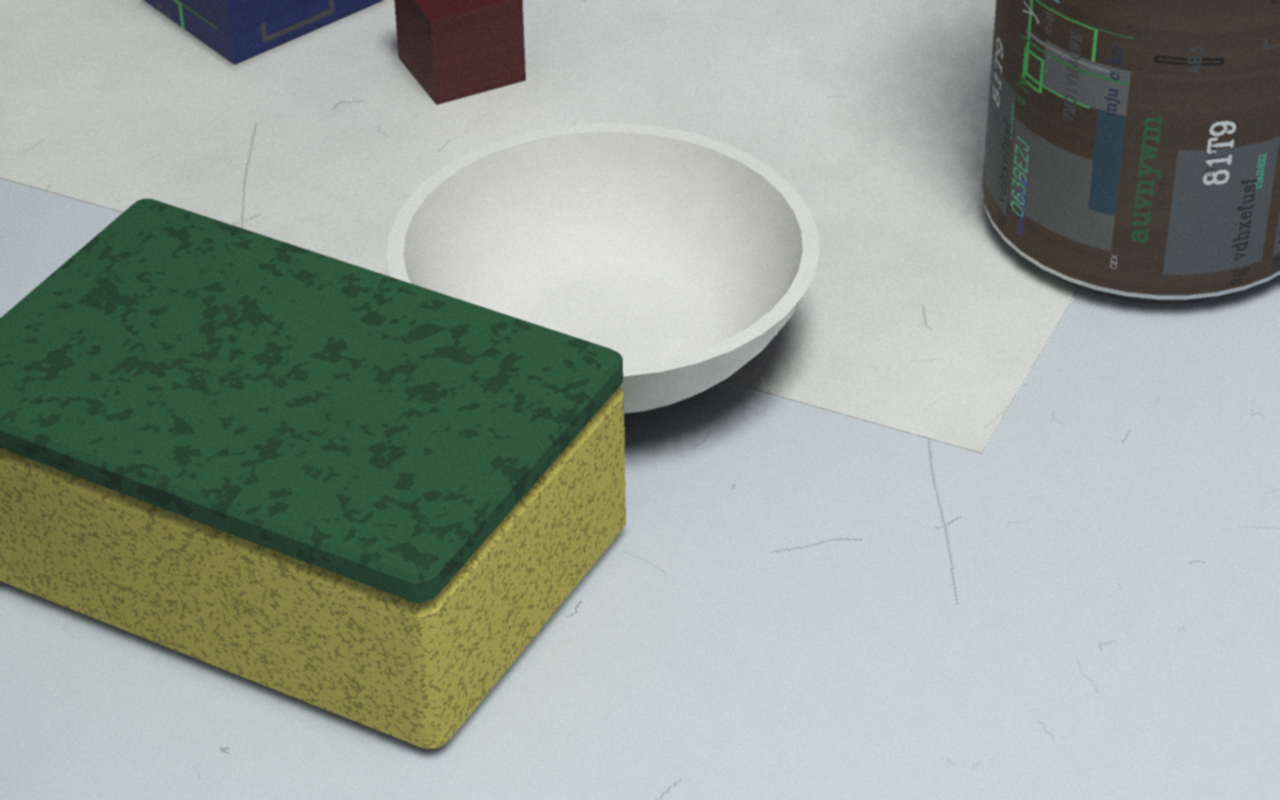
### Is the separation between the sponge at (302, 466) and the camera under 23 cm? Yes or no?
No.

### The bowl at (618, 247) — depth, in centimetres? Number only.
57.0

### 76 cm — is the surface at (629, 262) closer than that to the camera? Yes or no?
Yes.

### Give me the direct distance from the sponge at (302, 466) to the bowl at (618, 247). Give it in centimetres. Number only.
11.8

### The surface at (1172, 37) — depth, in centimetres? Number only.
52.3

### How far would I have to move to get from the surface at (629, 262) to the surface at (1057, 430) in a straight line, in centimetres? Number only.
9.0

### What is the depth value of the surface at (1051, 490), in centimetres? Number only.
52.3

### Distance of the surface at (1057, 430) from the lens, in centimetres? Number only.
53.6

